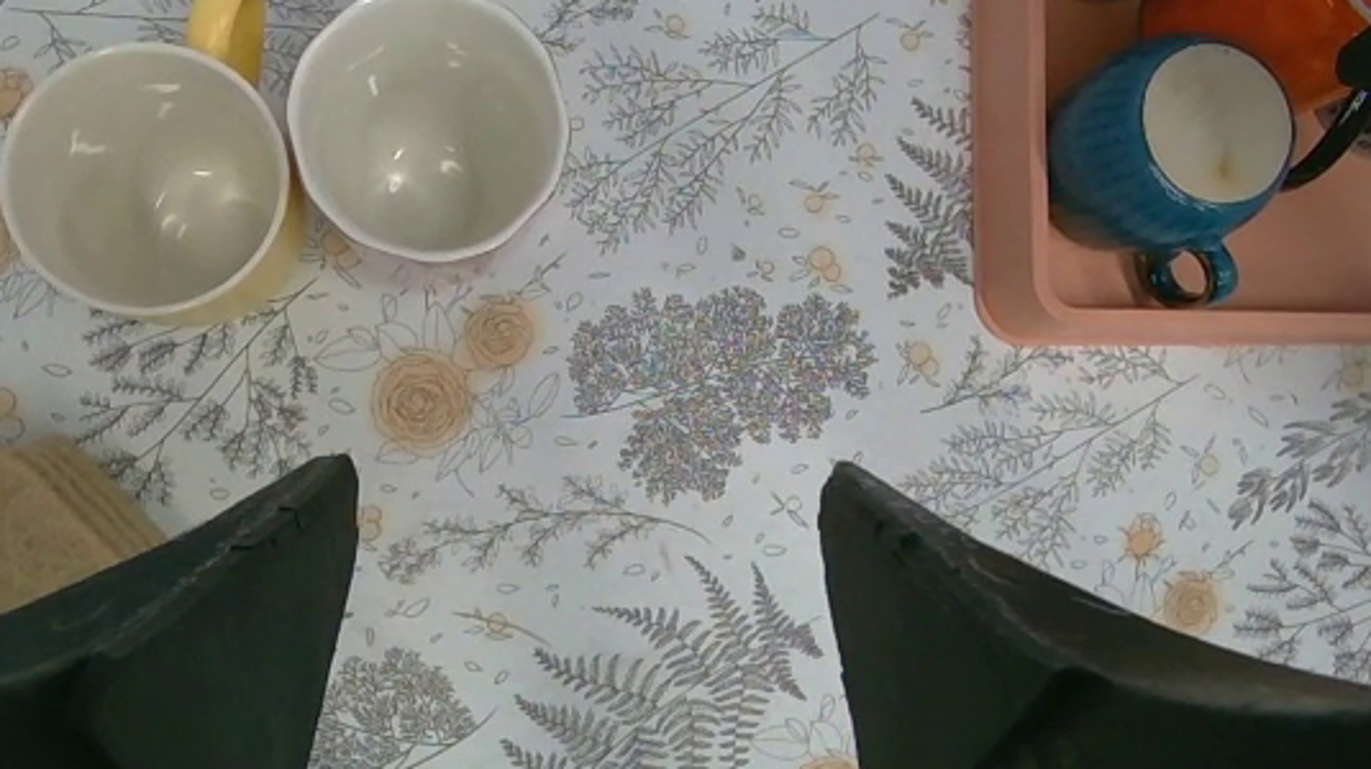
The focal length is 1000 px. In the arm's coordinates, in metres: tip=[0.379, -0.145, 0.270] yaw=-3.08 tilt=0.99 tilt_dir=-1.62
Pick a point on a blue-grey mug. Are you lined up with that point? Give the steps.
Blue-grey mug: pixel (1169, 147)
Going straight down, the gripper lands at: (484, 474)
Offset right in the image ≈ 0.246 m
Offset up in the image ≈ 0.123 m
Image right, in the arm's axes = (cos(yaw), sin(yaw)) = (cos(-3.08), sin(-3.08)) = (-0.998, -0.062)
Image up, in the arm's axes = (-sin(yaw), cos(yaw)) = (0.062, -0.998)
Move = offset right × image right + offset up × image up = 0.246 × (-0.998, -0.062) + 0.123 × (0.062, -0.998) = (-0.238, -0.138) m
New position = tip + move = (0.379, -0.145) + (-0.238, -0.138) = (0.141, -0.283) m
Length of the move = √((-0.238)² + (-0.138)²) = 0.275 m
Lined up (within 0.02 m)? 0.275 ≥ 0.02, so no
